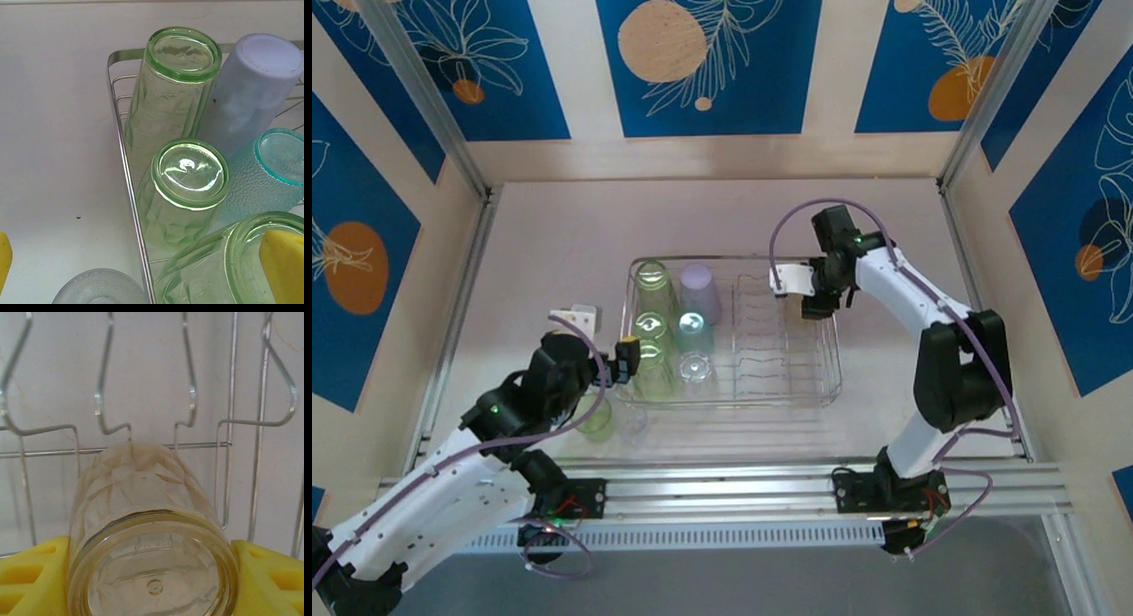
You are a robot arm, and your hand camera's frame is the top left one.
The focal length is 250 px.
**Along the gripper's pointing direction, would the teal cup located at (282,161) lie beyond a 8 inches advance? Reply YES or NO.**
NO.

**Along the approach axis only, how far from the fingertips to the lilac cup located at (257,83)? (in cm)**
14.4

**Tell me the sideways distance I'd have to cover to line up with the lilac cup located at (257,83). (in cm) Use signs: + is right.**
10.4

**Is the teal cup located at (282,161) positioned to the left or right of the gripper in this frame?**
right

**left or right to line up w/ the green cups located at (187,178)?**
right

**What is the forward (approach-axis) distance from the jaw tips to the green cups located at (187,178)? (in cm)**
9.3

